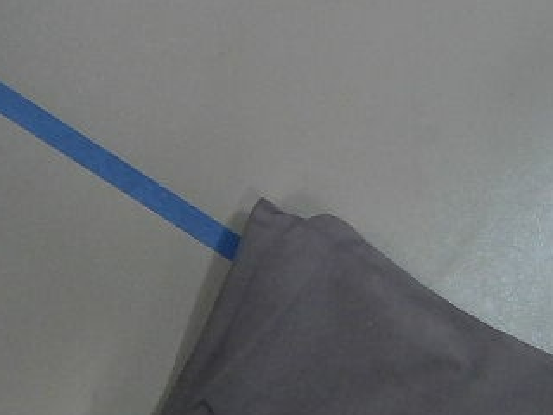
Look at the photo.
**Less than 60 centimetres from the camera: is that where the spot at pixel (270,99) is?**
yes

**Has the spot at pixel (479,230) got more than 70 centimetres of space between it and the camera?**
no

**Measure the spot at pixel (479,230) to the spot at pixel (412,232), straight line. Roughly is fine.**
3 centimetres

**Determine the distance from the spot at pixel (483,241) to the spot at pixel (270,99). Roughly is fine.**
10 centimetres

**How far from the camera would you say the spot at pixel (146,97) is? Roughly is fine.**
31 centimetres

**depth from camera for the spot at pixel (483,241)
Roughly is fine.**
32 centimetres

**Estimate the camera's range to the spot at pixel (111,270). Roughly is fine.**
28 centimetres

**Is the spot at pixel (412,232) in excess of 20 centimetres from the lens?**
yes

